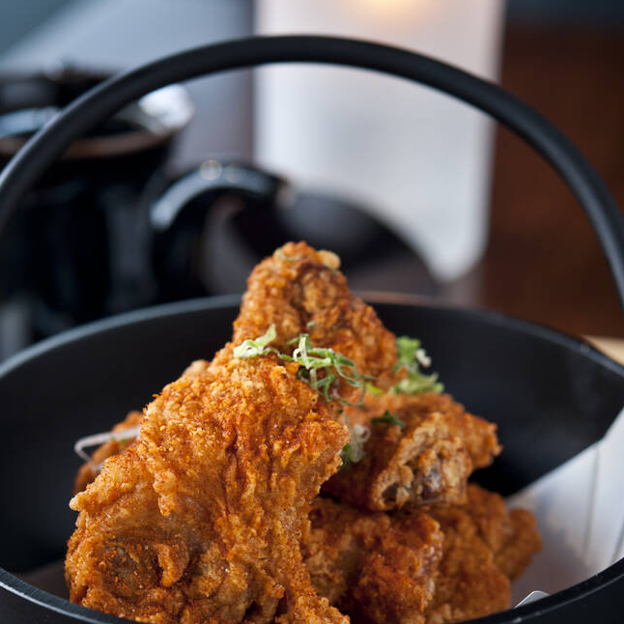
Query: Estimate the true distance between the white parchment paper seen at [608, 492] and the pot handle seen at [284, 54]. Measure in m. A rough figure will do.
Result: Straight line: 0.13 metres.
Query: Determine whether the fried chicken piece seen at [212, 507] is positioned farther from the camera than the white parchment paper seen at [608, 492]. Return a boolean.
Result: False
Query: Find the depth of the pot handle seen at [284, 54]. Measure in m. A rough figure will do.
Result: Estimated at 0.42 metres.
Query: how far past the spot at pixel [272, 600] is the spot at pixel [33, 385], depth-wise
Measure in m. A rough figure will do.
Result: About 0.08 metres.
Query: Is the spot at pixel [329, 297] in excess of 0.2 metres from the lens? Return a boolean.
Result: True
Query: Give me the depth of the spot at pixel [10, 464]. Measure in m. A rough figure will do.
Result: It's about 0.45 metres away.
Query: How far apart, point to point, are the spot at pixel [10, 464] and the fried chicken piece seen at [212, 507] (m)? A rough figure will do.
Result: It's about 0.09 metres.
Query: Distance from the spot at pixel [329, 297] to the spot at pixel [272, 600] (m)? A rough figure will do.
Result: 0.08 metres
